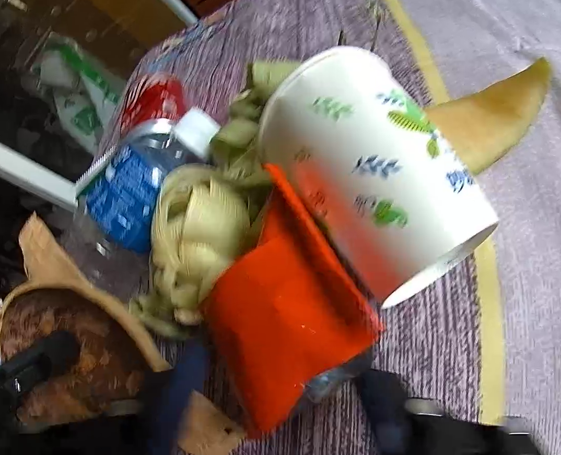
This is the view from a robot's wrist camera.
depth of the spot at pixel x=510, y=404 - 8.9 cm
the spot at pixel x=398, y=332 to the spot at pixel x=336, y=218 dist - 6.2 cm
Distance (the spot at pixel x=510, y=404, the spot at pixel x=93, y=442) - 14.3 cm
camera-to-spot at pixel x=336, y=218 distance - 10.1 cm
